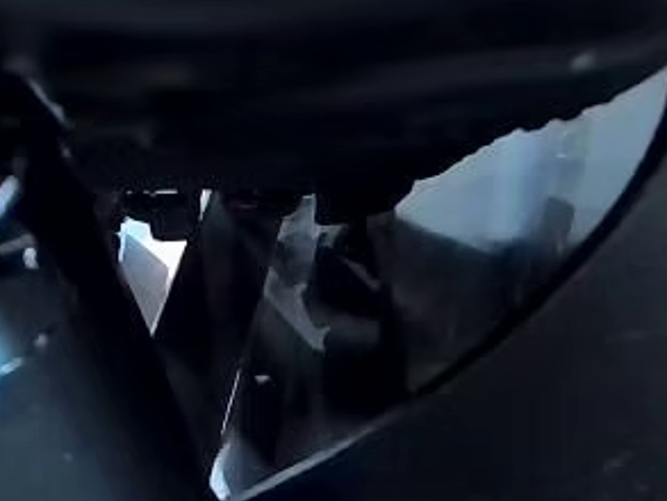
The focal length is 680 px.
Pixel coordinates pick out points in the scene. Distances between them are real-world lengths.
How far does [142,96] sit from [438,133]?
0.090 ft

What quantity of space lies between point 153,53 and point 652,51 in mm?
40

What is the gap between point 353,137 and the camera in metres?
0.069

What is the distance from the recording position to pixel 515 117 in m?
0.069

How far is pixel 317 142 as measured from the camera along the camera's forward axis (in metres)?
0.069

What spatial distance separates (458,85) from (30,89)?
3.6cm

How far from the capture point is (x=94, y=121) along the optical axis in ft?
0.200

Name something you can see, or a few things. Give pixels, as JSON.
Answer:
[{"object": "shell", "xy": [613, 383]}]

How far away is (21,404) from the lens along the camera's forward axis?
0.192ft

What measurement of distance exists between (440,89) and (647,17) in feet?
0.051

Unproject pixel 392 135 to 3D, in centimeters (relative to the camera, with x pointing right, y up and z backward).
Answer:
(0.5, 1.0, -7.0)

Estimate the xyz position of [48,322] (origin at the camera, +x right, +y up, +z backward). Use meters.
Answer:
(-0.026, -0.006, -0.059)

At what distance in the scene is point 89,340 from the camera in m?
0.062

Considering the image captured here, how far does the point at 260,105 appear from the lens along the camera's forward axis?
0.063 metres

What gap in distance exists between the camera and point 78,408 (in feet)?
0.202
